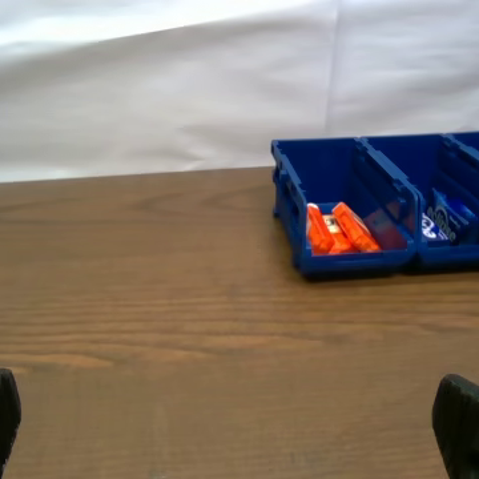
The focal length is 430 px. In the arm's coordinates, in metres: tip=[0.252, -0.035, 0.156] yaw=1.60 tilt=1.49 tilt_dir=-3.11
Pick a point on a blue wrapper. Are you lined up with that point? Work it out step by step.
Blue wrapper: at (455, 220)
Where the gripper would land if lowered straight down: below the picture
Error right in the picture ≈ 0.206 m
Error up in the picture ≈ 0.313 m
Picture right, in the arm's axes = (cos(yaw), sin(yaw)) = (cos(1.60), sin(1.60)) = (-0.029, 1.000)
Picture up, in the arm's axes = (-sin(yaw), cos(yaw)) = (-1.000, -0.029)
Move = error right * picture right + error up * picture up = 0.206 * (-0.029, 1.000) + 0.313 * (-1.000, -0.029) = (-0.319, 0.197) m
Target = tip + move = (0.252, -0.035) + (-0.319, 0.197) = (-0.067, 0.162) m
Distance to move = sqrt((-0.319)^2 + 0.197^2) = 0.375 m
Lined up (within 0.02 m)? 0.375 >= 0.02, so no
